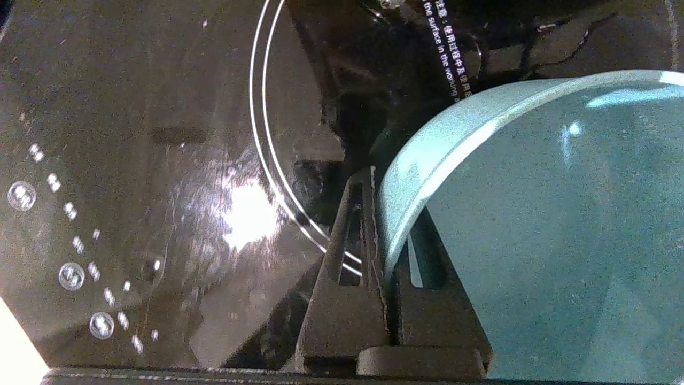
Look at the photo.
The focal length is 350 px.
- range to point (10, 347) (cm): 22
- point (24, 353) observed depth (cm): 22
